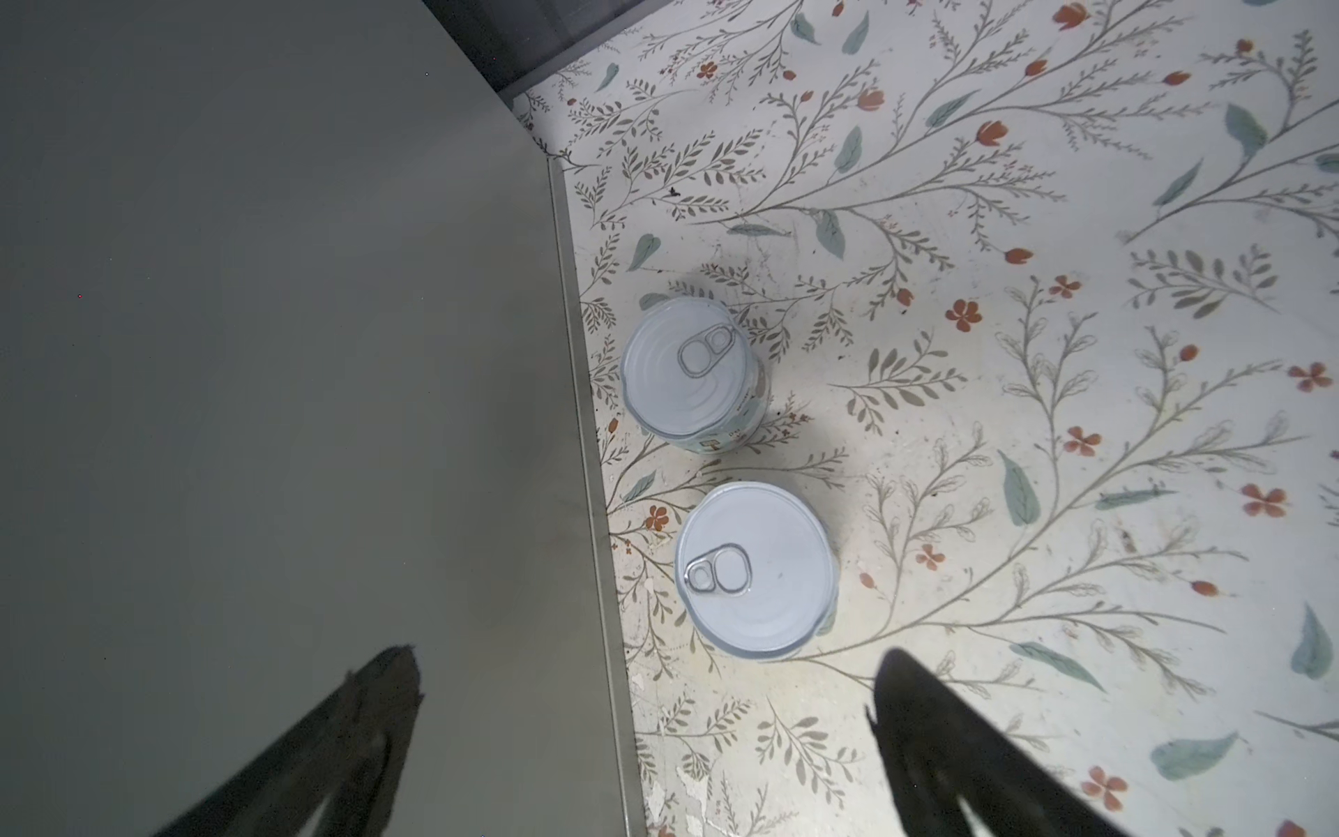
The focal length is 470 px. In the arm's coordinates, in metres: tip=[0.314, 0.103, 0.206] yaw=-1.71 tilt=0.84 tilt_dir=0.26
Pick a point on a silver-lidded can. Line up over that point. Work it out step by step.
Silver-lidded can: pixel (694, 376)
Where the gripper would land: (760, 609)
Gap right in the image ≈ -0.026 m
Gap up in the image ≈ 0.109 m
Image right, in the arm's axes = (cos(yaw), sin(yaw)) = (cos(-1.71), sin(-1.71)) = (-0.139, -0.990)
Image up, in the arm's axes = (-sin(yaw), cos(yaw)) = (0.990, -0.139)
Move = gap right × image right + gap up × image up = -0.026 × (-0.139, -0.990) + 0.109 × (0.990, -0.139) = (0.112, 0.011) m
Goal = tip + move = (0.314, 0.103) + (0.112, 0.011) = (0.426, 0.114) m
Distance to move = √(0.112² + 0.011²) = 0.113 m
Already lined up (within 0.02 m)? 0.113 ≥ 0.02, so no
